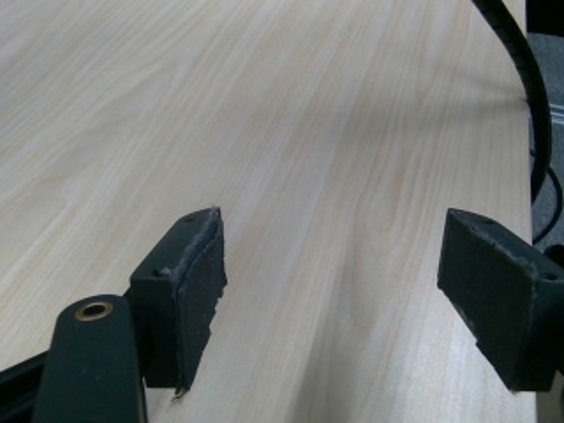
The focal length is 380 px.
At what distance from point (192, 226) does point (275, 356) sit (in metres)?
0.083

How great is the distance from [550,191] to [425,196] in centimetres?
103.9

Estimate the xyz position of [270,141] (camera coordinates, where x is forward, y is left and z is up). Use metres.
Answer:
(0.223, 0.006, 0.040)

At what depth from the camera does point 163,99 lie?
249 mm

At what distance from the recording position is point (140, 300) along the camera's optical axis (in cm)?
7.2

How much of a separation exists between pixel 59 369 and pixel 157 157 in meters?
0.175

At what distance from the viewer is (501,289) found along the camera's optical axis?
0.075 meters

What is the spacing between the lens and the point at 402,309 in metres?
0.162

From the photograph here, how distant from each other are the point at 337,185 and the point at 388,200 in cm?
2.8

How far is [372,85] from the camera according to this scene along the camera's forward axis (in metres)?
0.250

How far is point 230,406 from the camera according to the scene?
14.3 cm

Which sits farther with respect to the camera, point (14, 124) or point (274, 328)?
point (14, 124)

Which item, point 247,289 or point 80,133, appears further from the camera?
point 80,133

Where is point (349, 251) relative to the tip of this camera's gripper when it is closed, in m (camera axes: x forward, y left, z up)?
(0.066, -0.017, -0.011)

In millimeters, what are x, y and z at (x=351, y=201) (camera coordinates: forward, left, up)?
(196, -36, 5)

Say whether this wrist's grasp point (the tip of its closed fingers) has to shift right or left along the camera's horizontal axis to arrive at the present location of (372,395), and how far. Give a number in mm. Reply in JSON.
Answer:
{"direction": "right", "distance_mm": 20}

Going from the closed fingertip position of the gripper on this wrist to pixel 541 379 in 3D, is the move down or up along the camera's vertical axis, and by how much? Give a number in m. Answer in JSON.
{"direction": "down", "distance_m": 0.024}

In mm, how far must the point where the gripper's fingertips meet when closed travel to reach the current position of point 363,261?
69

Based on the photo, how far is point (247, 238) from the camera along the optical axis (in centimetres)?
18.5

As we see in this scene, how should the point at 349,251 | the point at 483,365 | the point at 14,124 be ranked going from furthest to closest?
1. the point at 14,124
2. the point at 349,251
3. the point at 483,365

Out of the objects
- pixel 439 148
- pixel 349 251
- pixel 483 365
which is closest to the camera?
pixel 483 365

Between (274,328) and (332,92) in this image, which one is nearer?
(274,328)

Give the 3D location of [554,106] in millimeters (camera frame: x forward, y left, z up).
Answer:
(1197, -888, 342)

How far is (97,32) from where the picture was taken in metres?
0.297

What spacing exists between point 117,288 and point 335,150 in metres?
0.132

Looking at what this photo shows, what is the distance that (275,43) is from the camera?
282mm

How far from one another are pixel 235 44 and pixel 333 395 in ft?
0.794
